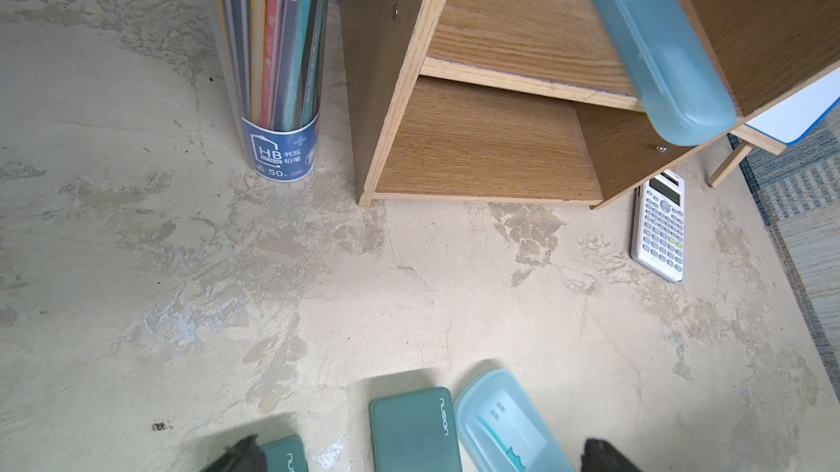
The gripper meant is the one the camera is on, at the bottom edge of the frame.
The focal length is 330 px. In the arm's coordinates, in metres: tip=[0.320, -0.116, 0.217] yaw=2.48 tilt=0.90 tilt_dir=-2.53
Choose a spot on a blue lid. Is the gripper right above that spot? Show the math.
Blue lid: pixel (526, 468)
Going straight down, the gripper lands at: (343, 424)
Error right in the image ≈ 0.159 m
Error up in the image ≈ -0.036 m
Image right, in the arm's axes = (cos(yaw), sin(yaw)) = (cos(2.48), sin(2.48)) = (-0.789, 0.614)
Image up, in the arm's axes = (-sin(yaw), cos(yaw)) = (-0.614, -0.789)
Move = error right × image right + error up × image up = 0.159 × (-0.789, 0.614) + (-0.036) × (-0.614, -0.789) = (-0.103, 0.126) m
Target = tip + move = (0.320, -0.116) + (-0.103, 0.126) = (0.217, 0.010) m
Length of the move = √((-0.103)² + 0.126²) = 0.163 m
Lined up (within 0.02 m)? 0.163 ≥ 0.02, so no
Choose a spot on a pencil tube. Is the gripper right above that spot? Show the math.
Pencil tube: pixel (258, 23)
Going straight down, the gripper lands at: (343, 424)
Error right in the image ≈ -0.079 m
Error up in the image ≈ 0.192 m
Image right, in the arm's axes = (cos(yaw), sin(yaw)) = (cos(2.48), sin(2.48)) = (-0.789, 0.614)
Image up, in the arm's axes = (-sin(yaw), cos(yaw)) = (-0.614, -0.789)
Move = error right × image right + error up × image up = -0.079 × (-0.789, 0.614) + 0.192 × (-0.614, -0.789) = (-0.056, -0.200) m
Target = tip + move = (0.320, -0.116) + (-0.056, -0.200) = (0.264, -0.316) m
Length of the move = √((-0.056)² + (-0.200)²) = 0.208 m
Lined up (within 0.02 m)? 0.208 ≥ 0.02, so no
